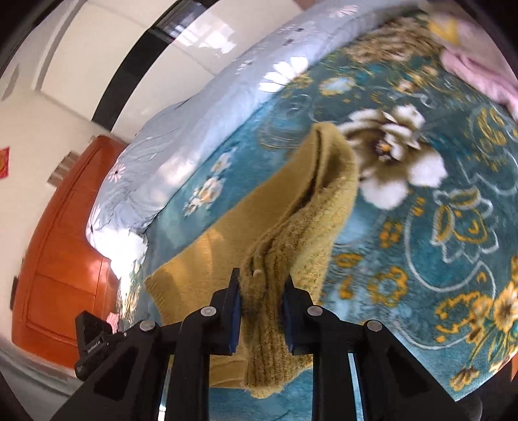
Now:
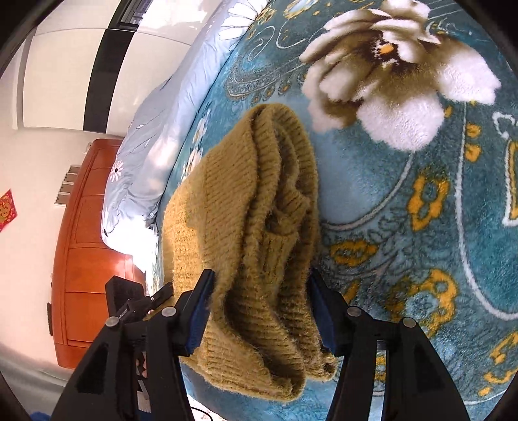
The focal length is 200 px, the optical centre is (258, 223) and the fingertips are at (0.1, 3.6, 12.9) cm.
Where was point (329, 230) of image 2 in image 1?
[335, 247]
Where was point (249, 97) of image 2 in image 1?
[281, 151]
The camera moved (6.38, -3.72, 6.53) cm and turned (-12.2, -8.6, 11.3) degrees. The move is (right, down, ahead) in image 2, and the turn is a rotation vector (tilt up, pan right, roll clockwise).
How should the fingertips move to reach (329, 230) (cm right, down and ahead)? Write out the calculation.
Same point in image 1: (335, 247)
Lens distortion: small
Corrected for the turn = (335, 247) rotated by (12.2, 8.6, -11.3) degrees = (372, 185)
Disparity in y = 185 - 230 = -45 px
Pixels from centre = 185 - 223 = -38 px
Depth = (focal length * move down - pixels from centre * move ahead) / disparity = (200 * (-3.72) - (-38) * 6.53) / (-45) = (-744 - (-248.14)) / (-45) = -495.86 / (-45) = 11.0 cm
Right of the camera ~ 4.1 cm
Down from the camera ~ 0.4 cm
From the fingertips = (right, down, depth) - fingertips = (4.1, 0.4, 11.0) - (0.1, 3.6, 12.9) = (4.0, -3.2, -1.9) cm
Between the fingers? no
